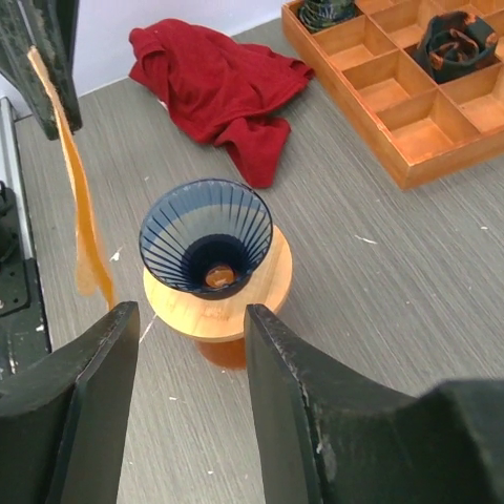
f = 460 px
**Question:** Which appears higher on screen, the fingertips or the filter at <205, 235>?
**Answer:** the filter at <205, 235>

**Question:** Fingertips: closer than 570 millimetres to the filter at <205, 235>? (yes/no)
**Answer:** yes

